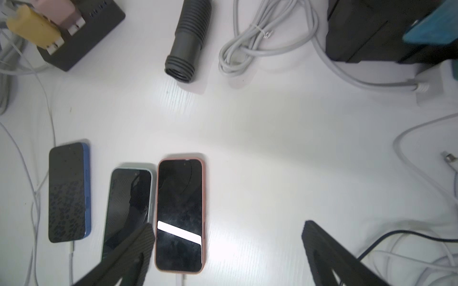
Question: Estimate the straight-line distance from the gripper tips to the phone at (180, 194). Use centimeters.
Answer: ~16.2 centimeters.

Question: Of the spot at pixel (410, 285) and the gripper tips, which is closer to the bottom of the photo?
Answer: The spot at pixel (410, 285).

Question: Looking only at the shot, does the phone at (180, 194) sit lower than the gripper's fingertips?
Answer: No.

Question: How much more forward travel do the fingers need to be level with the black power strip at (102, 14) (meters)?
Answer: ~0.284 meters.

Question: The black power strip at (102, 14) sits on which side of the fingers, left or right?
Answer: Left.

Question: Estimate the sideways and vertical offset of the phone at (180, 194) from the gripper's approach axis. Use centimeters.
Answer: Left: 7.1 centimeters / down: 8.6 centimeters.

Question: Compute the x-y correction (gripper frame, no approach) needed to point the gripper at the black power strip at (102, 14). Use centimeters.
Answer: Left: 22.5 centimeters / up: 14.7 centimeters.

